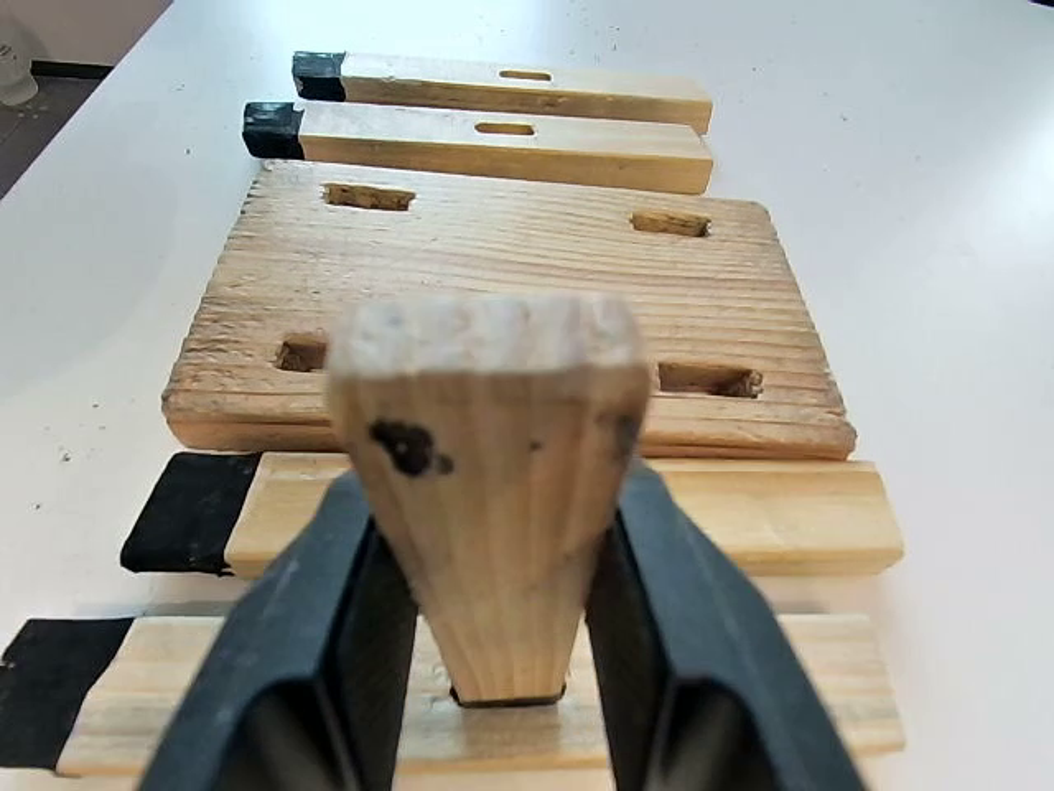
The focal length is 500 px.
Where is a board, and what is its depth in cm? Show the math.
Position in the image: (323, 74)
Edges: (294, 71), (711, 106)
Apparent span = sqrt((711 - 294)**2 + (106 - 71)**2) = 418 px
Physical span ~ 20.2 cm
Distance = focal length * physical span / apparent span = 500 * 20.2 / 418 = 24.2 cm
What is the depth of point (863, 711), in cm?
11.3
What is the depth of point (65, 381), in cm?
16.5
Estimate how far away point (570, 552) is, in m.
0.065
